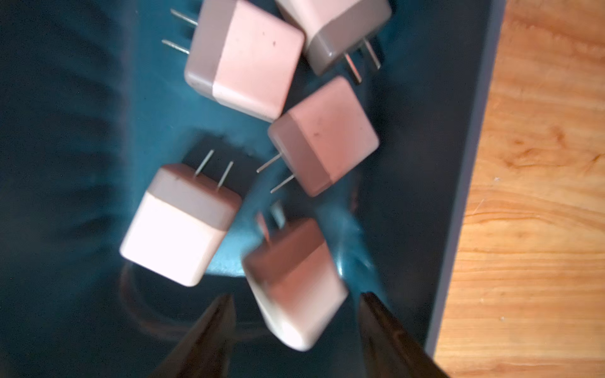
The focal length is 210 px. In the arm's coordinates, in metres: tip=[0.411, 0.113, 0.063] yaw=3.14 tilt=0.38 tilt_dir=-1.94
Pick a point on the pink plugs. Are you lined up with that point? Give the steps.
Pink plugs: pixel (249, 58)
Where the gripper would land: (295, 297)
Offset right in the picture: about -0.020 m
Offset up in the picture: about 0.102 m
Picture right, in the arm's axes = (cos(yaw), sin(yaw)) = (cos(3.14), sin(3.14)) = (-1.000, 0.002)
Picture up, in the arm's axes = (-sin(yaw), cos(yaw)) = (-0.002, -1.000)
Move = offset right * picture right + offset up * picture up = -0.020 * (-1.000, 0.002) + 0.102 * (-0.002, -1.000) = (0.020, -0.102) m
Target = tip + move = (0.411, 0.113) + (0.020, -0.102) = (0.431, 0.011) m
Distance to move = sqrt(0.020^2 + (-0.102)^2) = 0.104 m
Lined up (within 0.02 m)? 0.104 >= 0.02, so no
